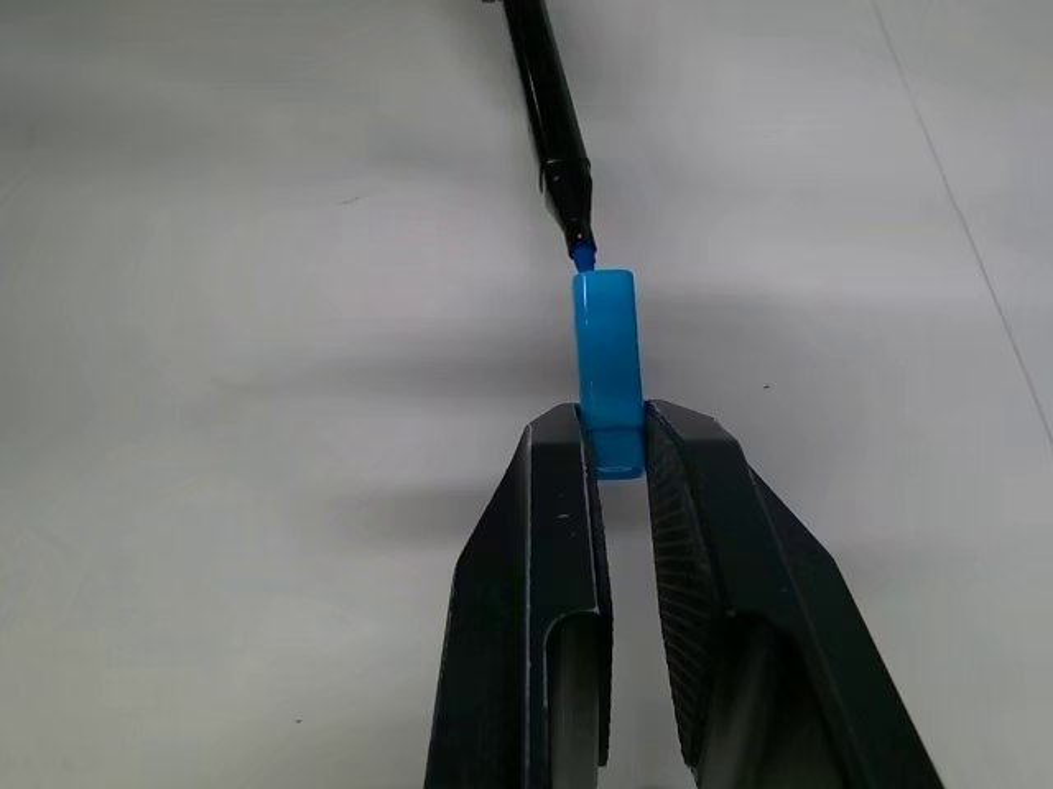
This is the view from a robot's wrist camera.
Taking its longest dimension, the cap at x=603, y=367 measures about 3 centimeters.
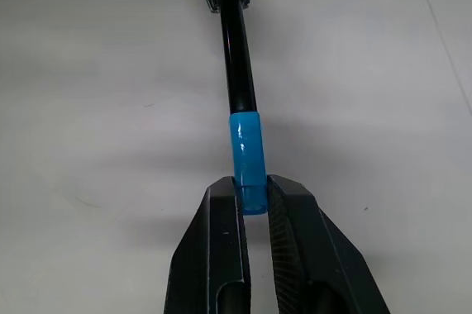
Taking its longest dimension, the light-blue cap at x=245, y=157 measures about 3 centimeters.
